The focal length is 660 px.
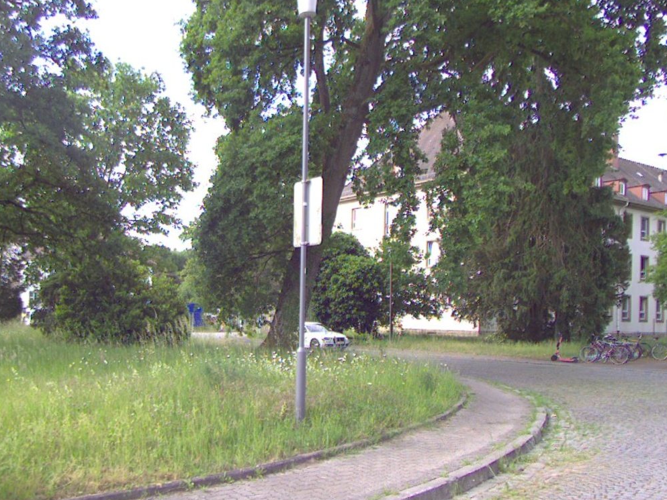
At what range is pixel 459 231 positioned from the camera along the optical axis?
57.5 feet

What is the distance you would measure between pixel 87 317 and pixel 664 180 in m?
72.1

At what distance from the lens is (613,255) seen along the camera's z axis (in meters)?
35.9

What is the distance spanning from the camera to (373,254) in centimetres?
4472

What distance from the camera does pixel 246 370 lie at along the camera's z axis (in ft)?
29.6

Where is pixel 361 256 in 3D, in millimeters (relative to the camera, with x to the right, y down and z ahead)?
(1561, 411, 40852)

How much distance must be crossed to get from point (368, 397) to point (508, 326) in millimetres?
31650

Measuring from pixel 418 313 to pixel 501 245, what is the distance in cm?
1757

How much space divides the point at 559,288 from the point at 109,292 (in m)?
21.7

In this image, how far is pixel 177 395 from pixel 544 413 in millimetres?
7026

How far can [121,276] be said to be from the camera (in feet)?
90.7

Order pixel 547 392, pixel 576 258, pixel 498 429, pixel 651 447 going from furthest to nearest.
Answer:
pixel 576 258
pixel 547 392
pixel 498 429
pixel 651 447

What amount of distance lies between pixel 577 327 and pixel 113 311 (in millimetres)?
23093

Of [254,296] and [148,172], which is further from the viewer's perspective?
[148,172]

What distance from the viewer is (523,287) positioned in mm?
35331

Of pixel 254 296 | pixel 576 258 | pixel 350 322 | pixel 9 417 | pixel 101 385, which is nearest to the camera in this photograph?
pixel 9 417

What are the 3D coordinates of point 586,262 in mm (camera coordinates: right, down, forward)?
(12267, 693, 35573)

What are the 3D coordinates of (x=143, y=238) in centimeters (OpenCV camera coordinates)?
(-1200, -75, 4070)

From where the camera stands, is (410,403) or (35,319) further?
(35,319)

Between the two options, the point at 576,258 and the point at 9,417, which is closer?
the point at 9,417

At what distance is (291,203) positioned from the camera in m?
7.98

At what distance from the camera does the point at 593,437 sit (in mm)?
9201

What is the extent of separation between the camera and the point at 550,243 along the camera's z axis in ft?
116
